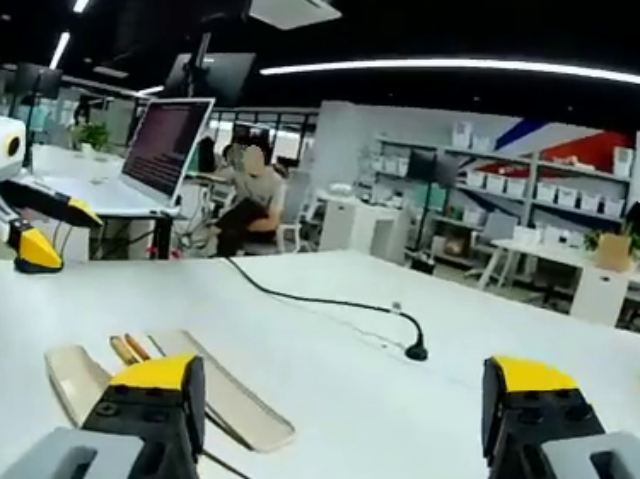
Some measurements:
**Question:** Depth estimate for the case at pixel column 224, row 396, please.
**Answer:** Approx. 14.1 inches

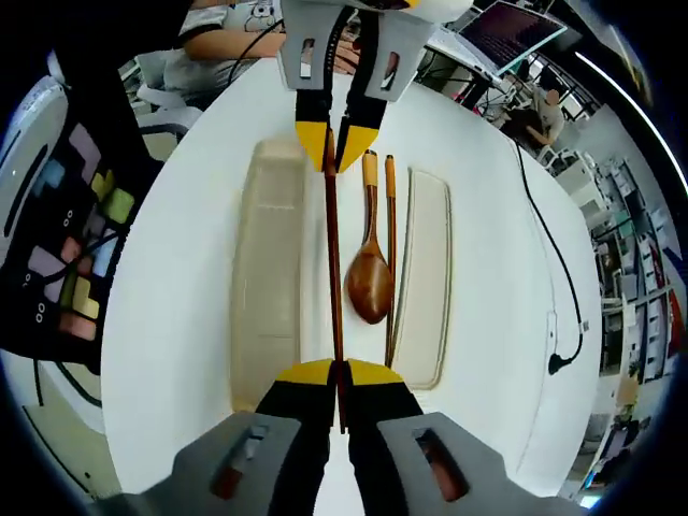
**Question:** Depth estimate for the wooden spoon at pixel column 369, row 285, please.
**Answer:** Approx. 6.9 inches

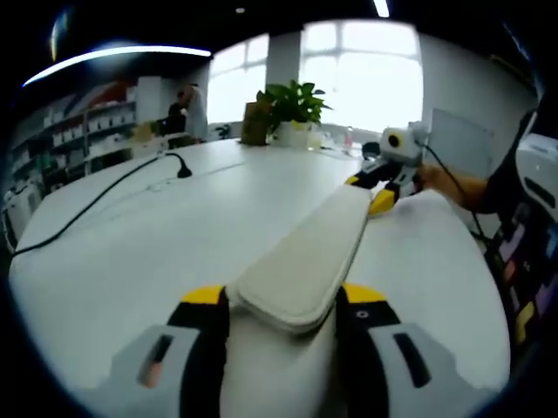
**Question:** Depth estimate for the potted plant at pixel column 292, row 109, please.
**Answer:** Approx. 32.1 inches

